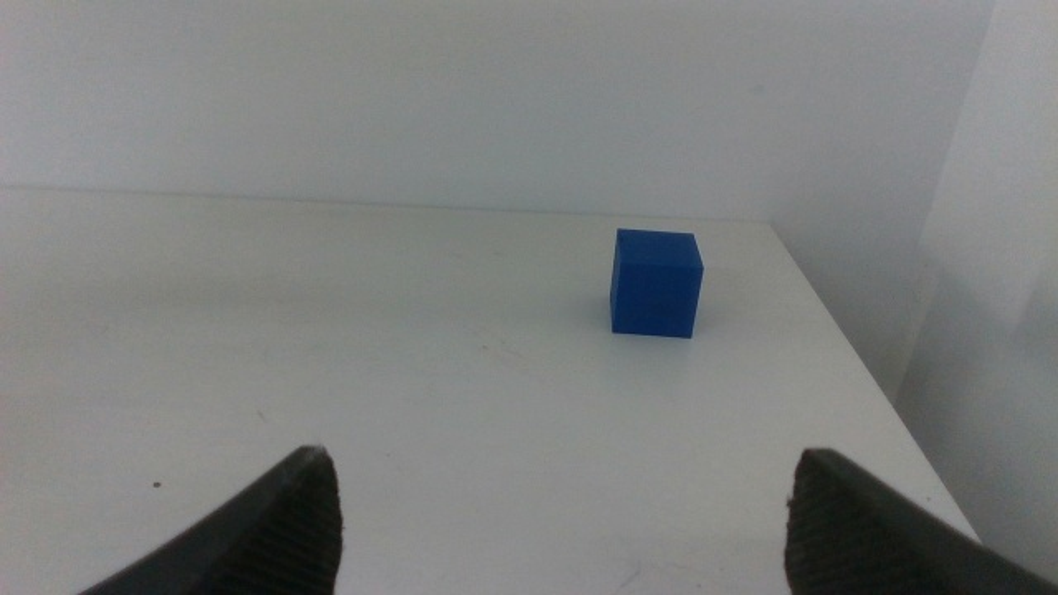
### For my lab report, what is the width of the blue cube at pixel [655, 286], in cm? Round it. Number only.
5

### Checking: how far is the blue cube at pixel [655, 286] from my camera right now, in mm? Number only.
452

